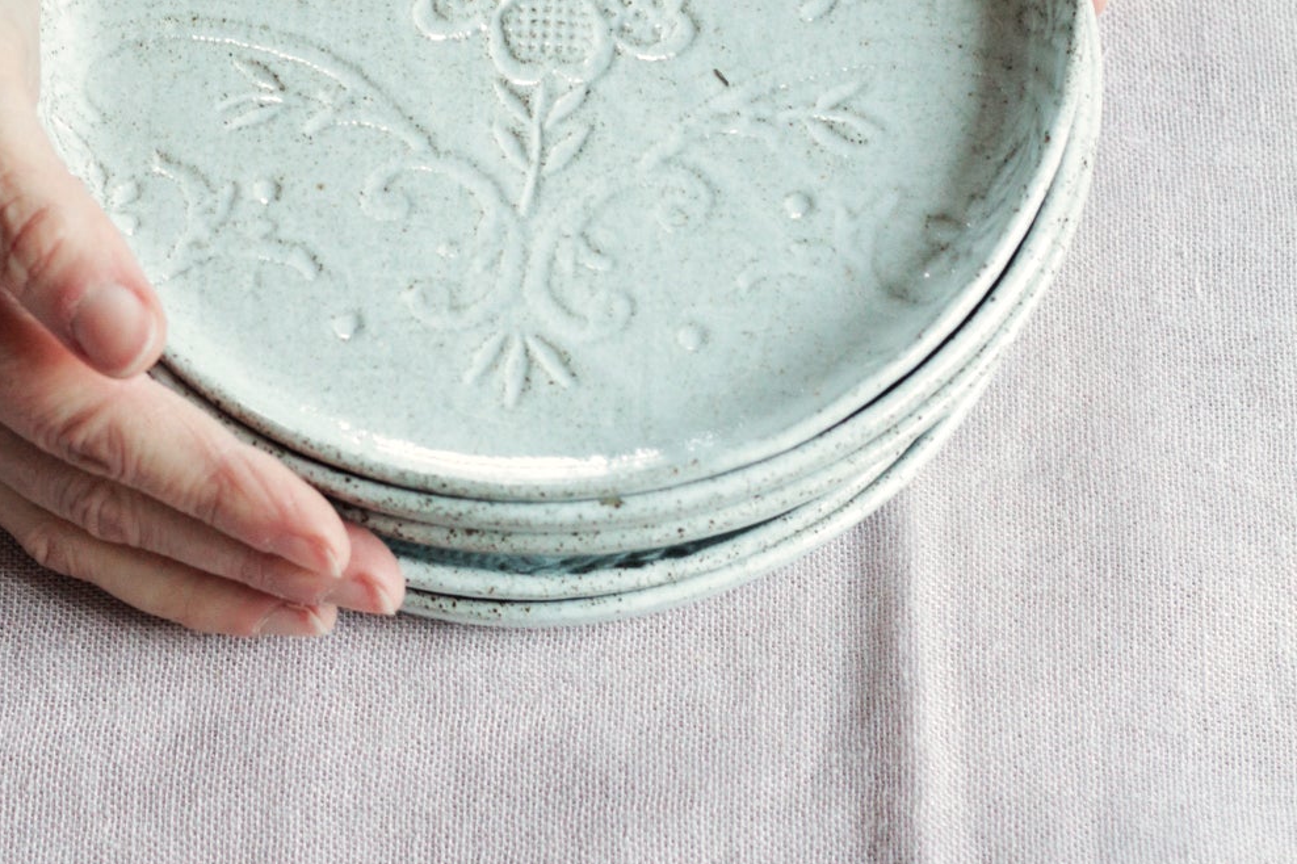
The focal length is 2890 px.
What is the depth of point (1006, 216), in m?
0.50
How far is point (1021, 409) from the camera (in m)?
0.55
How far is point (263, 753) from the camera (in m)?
0.52
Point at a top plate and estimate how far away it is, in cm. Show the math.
Pixel: (561, 33)
Endpoints: (45, 33), (1086, 15)
Span in the image = √((1086 − 45)² + (33 − 15)²) = 1041 px
Physical span ≈ 19.0 cm
Distance from the camera = focal length × physical span ÷ span in the image = 2890 × 19.0 ÷ 1041 = 52.7 cm
